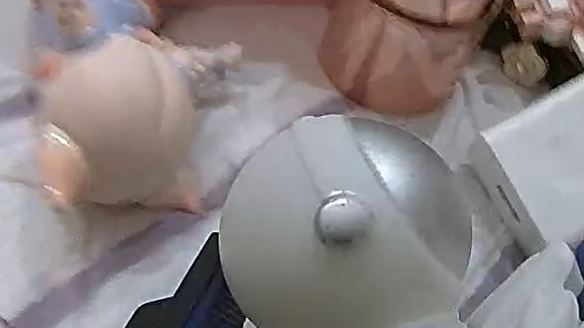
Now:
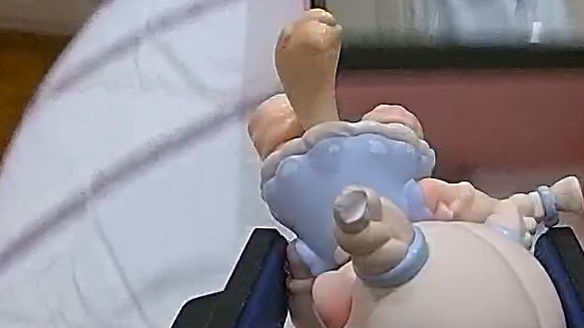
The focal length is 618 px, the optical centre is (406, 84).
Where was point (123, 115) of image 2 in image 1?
out of view
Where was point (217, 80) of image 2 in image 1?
out of view
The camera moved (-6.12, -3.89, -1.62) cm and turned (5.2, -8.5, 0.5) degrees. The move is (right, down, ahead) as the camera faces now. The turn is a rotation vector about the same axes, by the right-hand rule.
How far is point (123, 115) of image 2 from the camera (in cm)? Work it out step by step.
Same point in image 1: out of view, so can't triangulate
Estimated depth ≈ 21.0 cm
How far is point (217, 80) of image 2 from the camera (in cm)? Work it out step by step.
Same point in image 1: out of view, so can't triangulate
Estimated depth ≈ 22.8 cm
